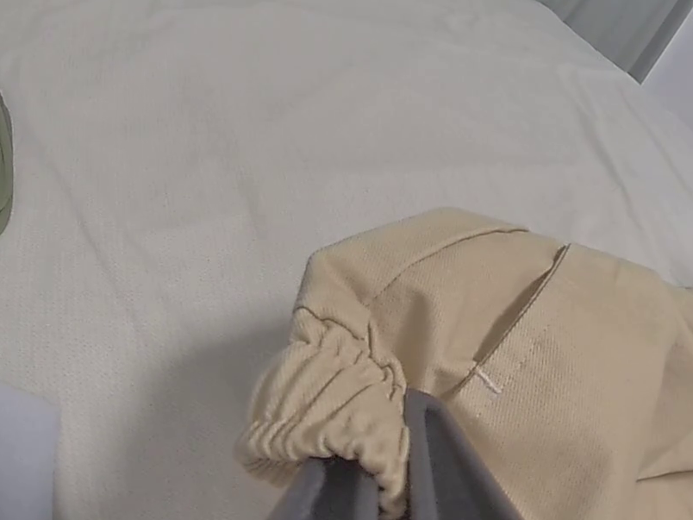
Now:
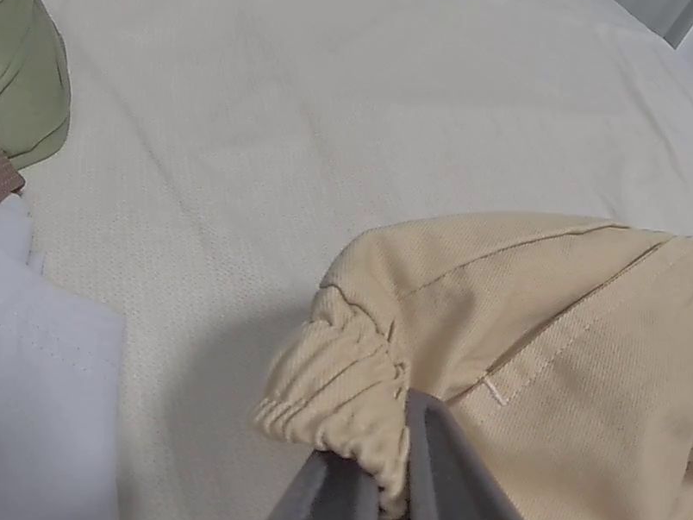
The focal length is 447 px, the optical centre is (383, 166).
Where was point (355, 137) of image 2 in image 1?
[294, 212]
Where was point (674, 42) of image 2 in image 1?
[639, 77]
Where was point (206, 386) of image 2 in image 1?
[136, 474]
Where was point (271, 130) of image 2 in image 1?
[209, 208]
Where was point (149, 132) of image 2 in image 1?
[88, 214]
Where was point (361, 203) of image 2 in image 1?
[295, 283]
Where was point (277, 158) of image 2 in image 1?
[212, 238]
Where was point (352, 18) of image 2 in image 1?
[302, 79]
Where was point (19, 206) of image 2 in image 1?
out of view
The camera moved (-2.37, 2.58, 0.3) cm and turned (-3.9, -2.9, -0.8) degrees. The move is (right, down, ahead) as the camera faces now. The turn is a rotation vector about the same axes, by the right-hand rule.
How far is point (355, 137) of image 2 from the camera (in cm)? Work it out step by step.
Match in image 1: (294, 212)
Lens distortion: small
With the camera's turn undone = (294, 212) rotated by (3.9, 2.9, 0.8) degrees = (317, 180)
Shift in y = 180 - 137 = 43 px
Pixels from centre = 180 - 166 = 14 px
Depth = (focal length * move down - pixels from centre * move ahead) / shift = (447 * 2.58 - 14 * 0.3) / 43 = (1153.26 - 4.2) / 43 = 1149.06 / 43 = 26.7 cm
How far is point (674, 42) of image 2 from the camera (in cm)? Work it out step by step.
Match in image 1: (639, 77)
Lens distortion: too large to triangulate
Depth by eye ≈ 181.6 cm
